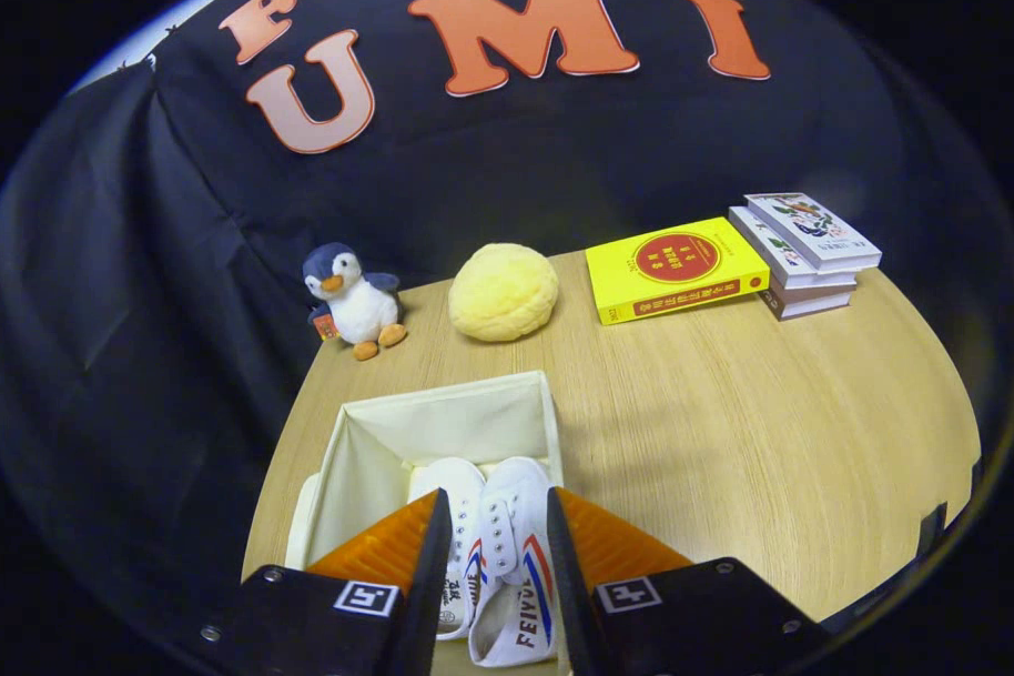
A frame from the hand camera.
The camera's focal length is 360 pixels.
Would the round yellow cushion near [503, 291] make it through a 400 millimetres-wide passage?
Yes
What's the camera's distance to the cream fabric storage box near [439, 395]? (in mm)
294 millimetres
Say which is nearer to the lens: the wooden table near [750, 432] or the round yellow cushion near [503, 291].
The wooden table
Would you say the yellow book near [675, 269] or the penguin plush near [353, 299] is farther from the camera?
The penguin plush
